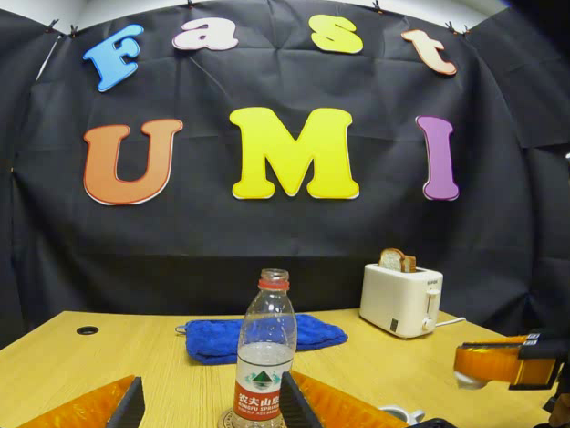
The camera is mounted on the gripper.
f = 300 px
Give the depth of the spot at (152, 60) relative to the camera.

30.3in

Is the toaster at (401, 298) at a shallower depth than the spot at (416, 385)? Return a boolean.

false

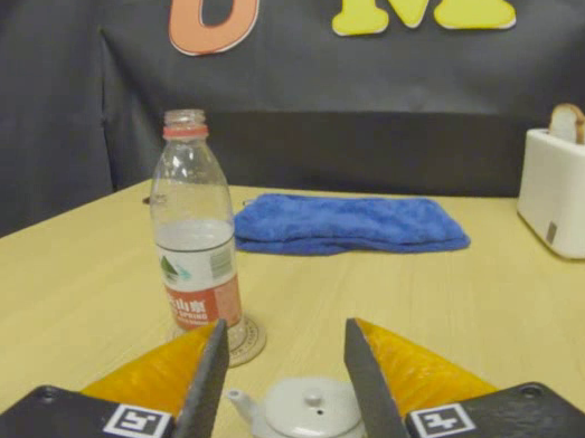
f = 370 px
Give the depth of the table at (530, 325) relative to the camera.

11.2in

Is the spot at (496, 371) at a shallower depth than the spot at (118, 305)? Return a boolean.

true

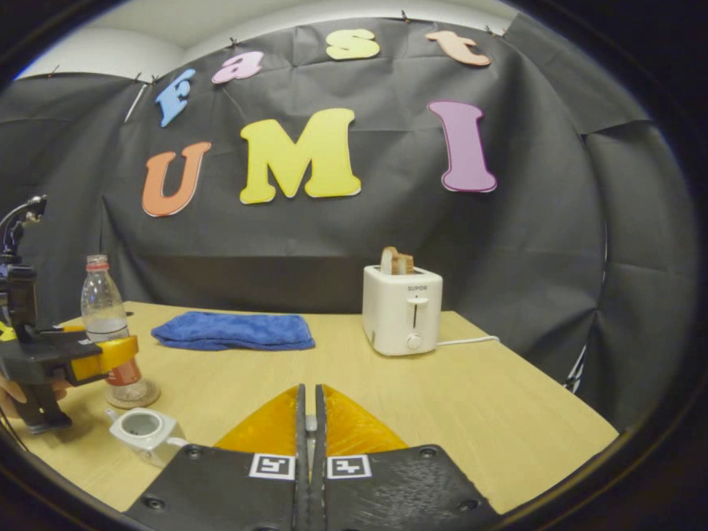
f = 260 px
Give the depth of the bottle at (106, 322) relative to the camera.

7.5in

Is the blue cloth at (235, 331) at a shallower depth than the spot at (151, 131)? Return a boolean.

true

